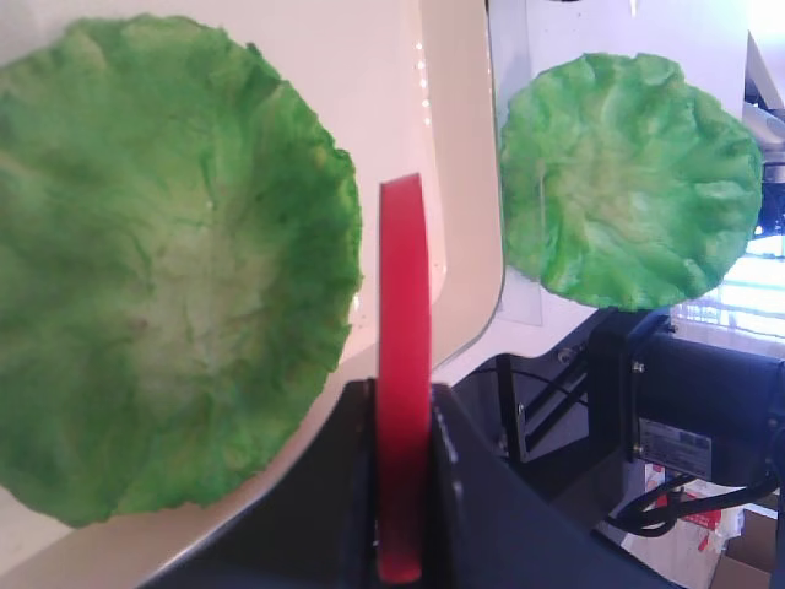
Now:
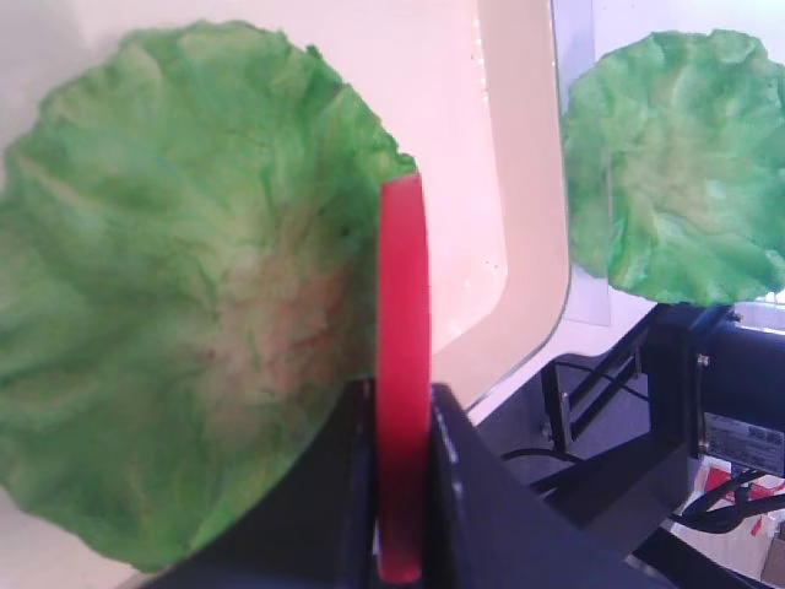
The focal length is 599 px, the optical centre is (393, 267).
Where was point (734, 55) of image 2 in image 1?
[655, 78]
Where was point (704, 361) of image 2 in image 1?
[640, 368]
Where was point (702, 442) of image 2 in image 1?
[636, 446]
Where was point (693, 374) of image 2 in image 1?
[629, 381]
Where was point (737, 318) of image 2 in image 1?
[673, 329]
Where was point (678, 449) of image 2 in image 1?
[614, 453]
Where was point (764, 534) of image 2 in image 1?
[712, 551]
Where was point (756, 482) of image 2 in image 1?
[687, 486]
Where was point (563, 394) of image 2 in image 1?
[520, 406]
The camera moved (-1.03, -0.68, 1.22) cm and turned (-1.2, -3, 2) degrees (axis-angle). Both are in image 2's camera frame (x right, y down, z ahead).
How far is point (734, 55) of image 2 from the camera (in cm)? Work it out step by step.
Same point in image 1: (655, 78)
Lens distortion: small
With the camera's turn undone = (655, 78) rotated by (1.2, 3, -2) degrees = (688, 49)
Parallax in x = 688 − 734 = -46 px
Pixels from centre = 688 − 393 = 295 px
Depth = (focal length × move right − pixels from centre × move ahead) / parallax = (599 × (-1.03) − 295 × 1.22) / (-46) = (-616.97 − 359.9) / (-46) = -976.87 / (-46) = 21.2 cm
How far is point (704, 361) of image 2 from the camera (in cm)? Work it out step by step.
Same point in image 1: (640, 368)
Lens distortion: small
With the camera's turn undone = (640, 368) rotated by (1.2, 3, -2) degrees = (680, 348)
Parallax in x = 680 − 704 = -24 px
Pixels from centre = 680 − 393 = 287 px
Depth = (focal length × move right − pixels from centre × move ahead) / parallax = (599 × (-1.03) − 287 × 1.22) / (-24) = (-616.97 − 350.14) / (-24) = -967.11 / (-24) = 40.3 cm
